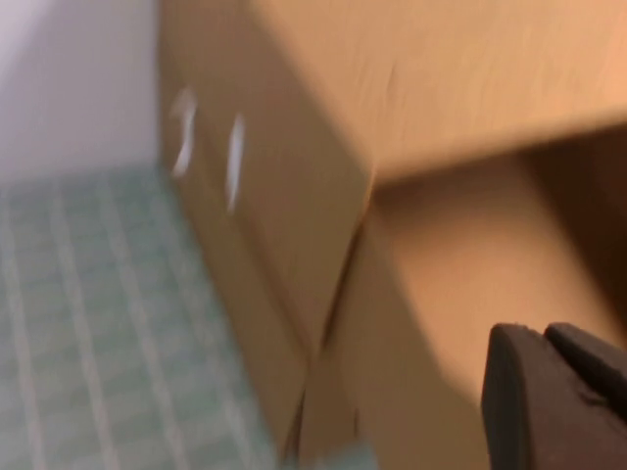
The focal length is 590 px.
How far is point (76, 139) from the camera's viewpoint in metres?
0.593

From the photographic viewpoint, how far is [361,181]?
267 millimetres

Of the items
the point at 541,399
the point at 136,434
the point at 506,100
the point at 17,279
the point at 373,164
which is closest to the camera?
the point at 541,399

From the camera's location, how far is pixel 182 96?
0.501 meters

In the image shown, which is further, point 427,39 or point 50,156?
point 50,156

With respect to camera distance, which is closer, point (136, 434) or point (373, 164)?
point (373, 164)

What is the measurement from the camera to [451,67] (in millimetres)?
330

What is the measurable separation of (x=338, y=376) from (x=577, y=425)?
0.266m

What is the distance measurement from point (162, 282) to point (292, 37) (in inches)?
11.27

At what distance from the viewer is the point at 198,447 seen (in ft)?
1.451

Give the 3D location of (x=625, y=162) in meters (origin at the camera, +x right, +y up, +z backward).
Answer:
(0.238, 0.061, -0.449)

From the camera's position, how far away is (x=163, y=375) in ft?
1.564

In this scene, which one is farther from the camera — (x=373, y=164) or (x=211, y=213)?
(x=211, y=213)

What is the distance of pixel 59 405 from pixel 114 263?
139mm

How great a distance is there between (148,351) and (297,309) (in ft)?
0.596

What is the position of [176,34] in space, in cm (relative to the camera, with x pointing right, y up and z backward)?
(-10.5, 16.8, -48.0)

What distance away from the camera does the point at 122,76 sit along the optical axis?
0.564m

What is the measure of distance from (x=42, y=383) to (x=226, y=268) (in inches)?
6.47

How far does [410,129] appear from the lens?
0.926 feet

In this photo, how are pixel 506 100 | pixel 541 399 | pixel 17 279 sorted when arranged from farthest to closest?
pixel 17 279, pixel 506 100, pixel 541 399

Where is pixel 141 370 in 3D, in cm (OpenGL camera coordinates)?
(-13.2, -10.2, -47.7)

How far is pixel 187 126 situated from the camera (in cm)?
50.4

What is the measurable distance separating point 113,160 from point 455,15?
0.393m
